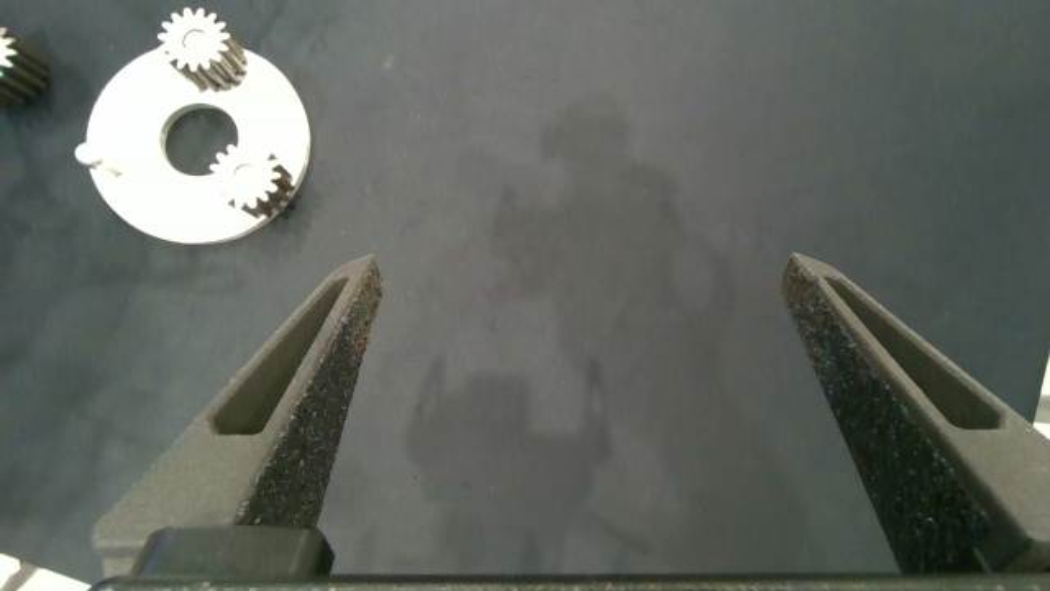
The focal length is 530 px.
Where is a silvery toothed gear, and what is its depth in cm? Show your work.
Location: (202, 50)
Opposite edges: (175, 68), (229, 33)
Size in pixels = √((229 − 175)² + (68 − 33)²) = 64 px
Real size ≈ 3.9 cm
Depth = focal length × real size / size in pixels = 530 × 3.9 / 64 = 32.3 cm
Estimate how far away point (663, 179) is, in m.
0.376
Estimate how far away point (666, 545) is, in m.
0.346
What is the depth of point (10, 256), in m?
0.336
